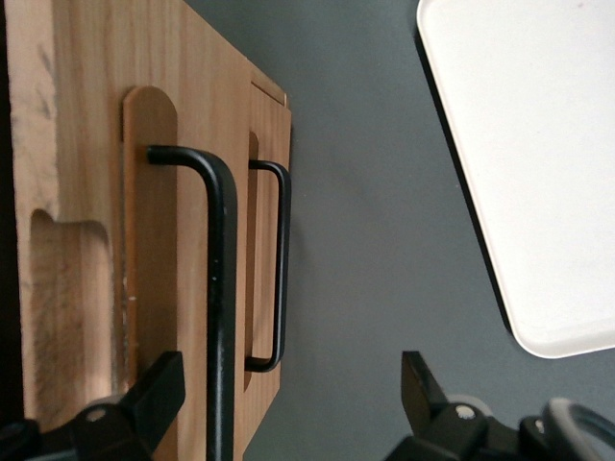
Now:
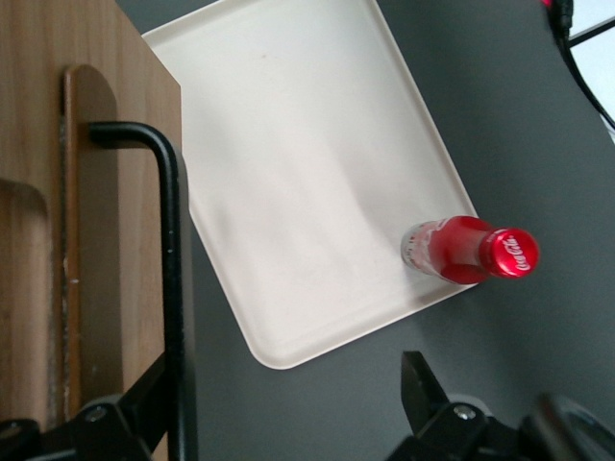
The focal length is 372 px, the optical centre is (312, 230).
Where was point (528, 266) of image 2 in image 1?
out of view
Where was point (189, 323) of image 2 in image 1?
moved
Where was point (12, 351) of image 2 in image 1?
moved
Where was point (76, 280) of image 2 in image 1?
moved
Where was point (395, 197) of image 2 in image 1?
out of view
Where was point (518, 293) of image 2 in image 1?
out of view
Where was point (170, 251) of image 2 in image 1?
moved
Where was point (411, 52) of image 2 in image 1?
out of view
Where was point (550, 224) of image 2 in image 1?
out of view
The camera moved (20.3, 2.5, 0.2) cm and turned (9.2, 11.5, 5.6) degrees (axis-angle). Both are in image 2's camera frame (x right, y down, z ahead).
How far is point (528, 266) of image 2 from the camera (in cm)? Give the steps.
Same point in image 1: out of view, so can't triangulate
Depth by eye ≈ 20.9 cm
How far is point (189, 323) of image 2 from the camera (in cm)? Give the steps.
Same point in image 1: it moved, so can't triangulate
Depth by eye ≈ 12.8 cm
